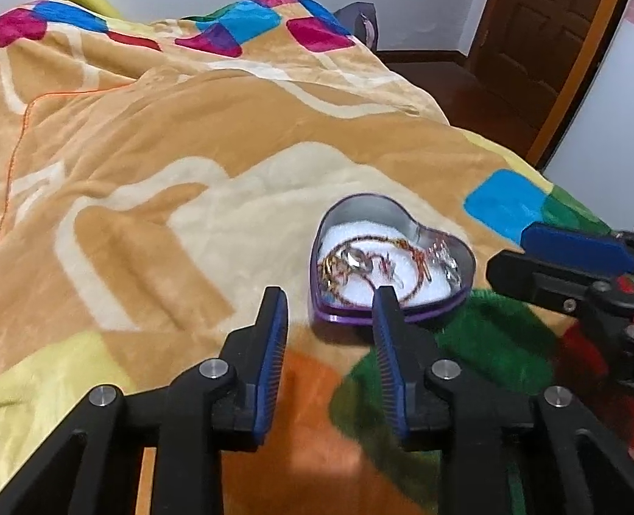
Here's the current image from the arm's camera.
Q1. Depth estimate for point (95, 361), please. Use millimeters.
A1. 150 mm

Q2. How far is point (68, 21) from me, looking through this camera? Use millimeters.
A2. 403 mm

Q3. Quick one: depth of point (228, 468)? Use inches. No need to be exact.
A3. 5 in

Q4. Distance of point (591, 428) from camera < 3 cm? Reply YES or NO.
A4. NO

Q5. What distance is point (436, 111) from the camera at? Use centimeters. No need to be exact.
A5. 57 cm

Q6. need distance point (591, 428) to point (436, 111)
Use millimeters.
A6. 600 mm

